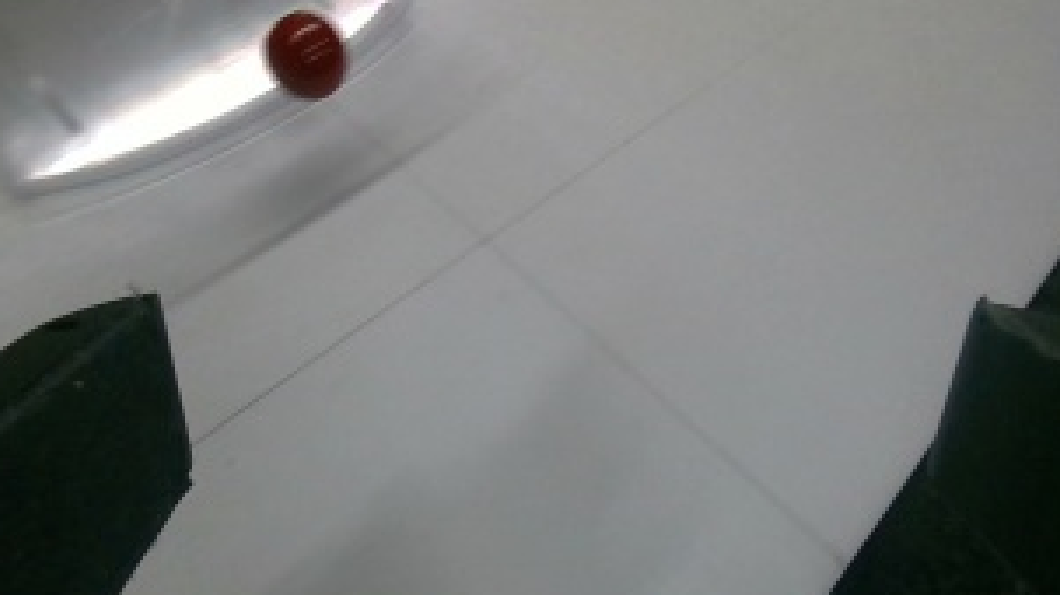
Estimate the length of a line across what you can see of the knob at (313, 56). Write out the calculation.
Real span ≈ 1.6 cm
Endpoints: (267, 56), (348, 56)
Span in pixels = 348 - 267 = 81 px
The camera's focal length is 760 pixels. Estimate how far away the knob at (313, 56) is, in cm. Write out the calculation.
Distance = focal length * real span / span in pixels = 760 * 1.6 / 81 = 15.0 cm
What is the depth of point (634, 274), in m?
0.187
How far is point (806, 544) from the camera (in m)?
0.160
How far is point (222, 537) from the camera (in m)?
0.137
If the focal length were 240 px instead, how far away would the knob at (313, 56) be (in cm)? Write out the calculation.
Distance = focal length * real span / span in pixels = 240 * 1.6 / 81 = 4.7 cm
